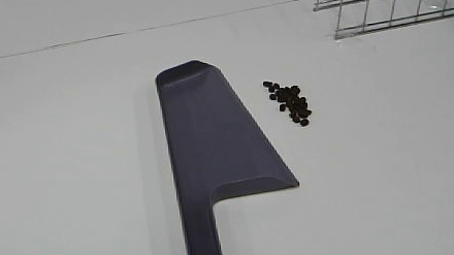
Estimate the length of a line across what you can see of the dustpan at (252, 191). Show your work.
True size: about 11.9 cm
Endpoints: (178, 205), (298, 183)
Apparent size = sqrt((298 - 178)^2 + (205 - 183)^2) = 122 px
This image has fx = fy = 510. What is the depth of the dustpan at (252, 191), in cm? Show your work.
Distance = focal length * true size / apparent size = 510 * 11.9 / 122 = 49.7 cm
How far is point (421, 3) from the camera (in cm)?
69.1
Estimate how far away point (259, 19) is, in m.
0.70
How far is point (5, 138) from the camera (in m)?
0.57
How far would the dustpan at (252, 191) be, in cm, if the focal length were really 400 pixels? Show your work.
Distance = focal length * true size / apparent size = 400 * 11.9 / 122 = 39.0 cm
